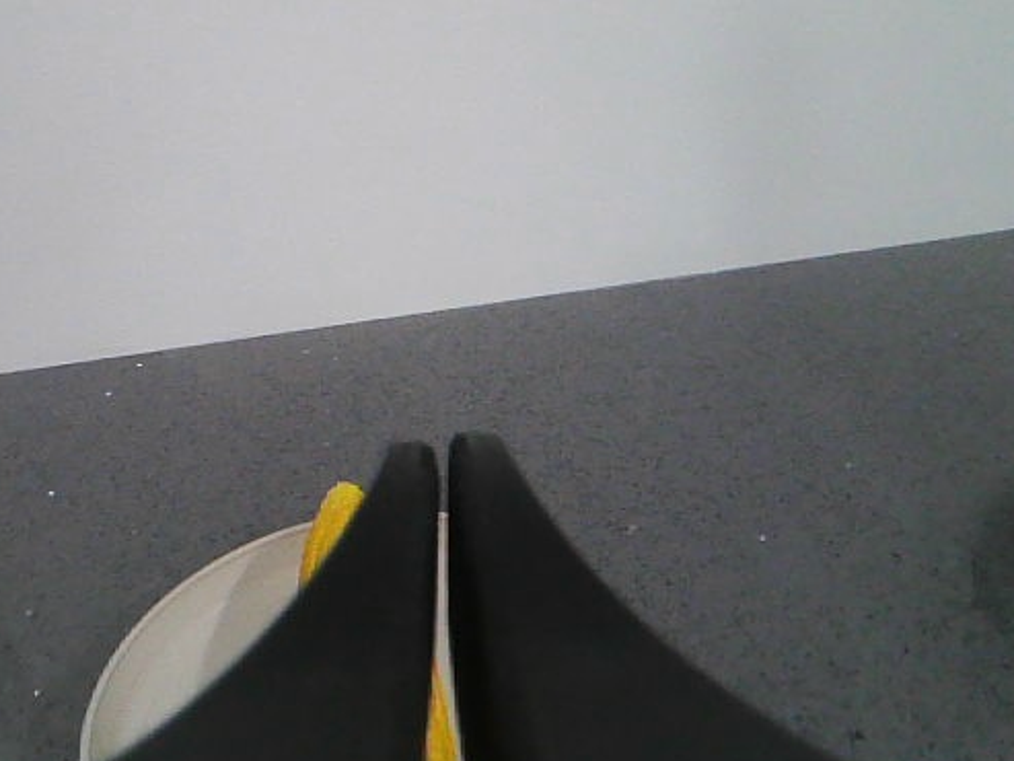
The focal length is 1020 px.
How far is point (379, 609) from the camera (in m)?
0.076
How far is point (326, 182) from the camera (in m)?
0.666
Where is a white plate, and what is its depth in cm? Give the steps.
Position in the image: (210, 618)
Opposite edges: (81, 746), (302, 525)
Size in pixels = sqrt((302 - 81)**2 + (746 - 525)**2) = 313 px
Real size ~ 12.7 cm
Distance = focal length * real size / size in pixels = 1020 * 12.7 / 313 = 41.4 cm
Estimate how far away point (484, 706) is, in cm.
7.2
